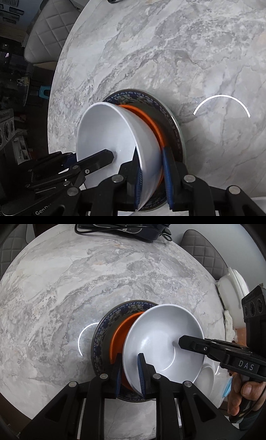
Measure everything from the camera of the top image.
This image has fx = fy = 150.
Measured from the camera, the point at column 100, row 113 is 163 mm away.
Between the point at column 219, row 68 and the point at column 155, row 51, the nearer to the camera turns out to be the point at column 219, row 68.
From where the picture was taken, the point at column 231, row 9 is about 146 mm away.
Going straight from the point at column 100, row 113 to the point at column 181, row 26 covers 173 mm.
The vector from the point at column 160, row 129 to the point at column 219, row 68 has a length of 108 mm.
